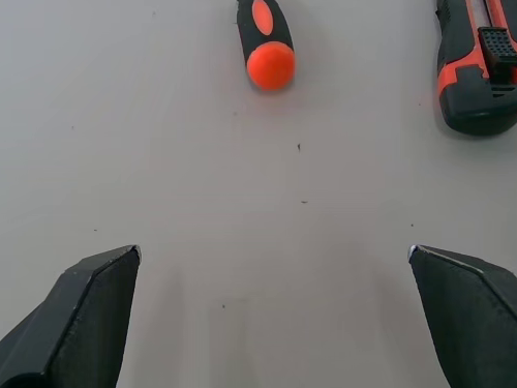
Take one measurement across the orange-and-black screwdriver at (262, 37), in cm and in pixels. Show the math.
Physical span ≈ 2.2 cm
Endpoints: (241, 42), (288, 33)
Apparent span = √((288 − 241)² + (42 − 33)²) = 48 px
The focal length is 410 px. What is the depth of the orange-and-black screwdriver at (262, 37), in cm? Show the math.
Depth = focal length × physical span / apparent span = 410 × 2.2 / 48 = 18.8 cm
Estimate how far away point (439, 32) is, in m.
0.193
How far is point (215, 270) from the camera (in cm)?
15.1
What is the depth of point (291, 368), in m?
0.134
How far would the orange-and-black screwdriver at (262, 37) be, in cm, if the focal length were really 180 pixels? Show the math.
Depth = focal length × physical span / apparent span = 180 × 2.2 / 48 = 8.3 cm
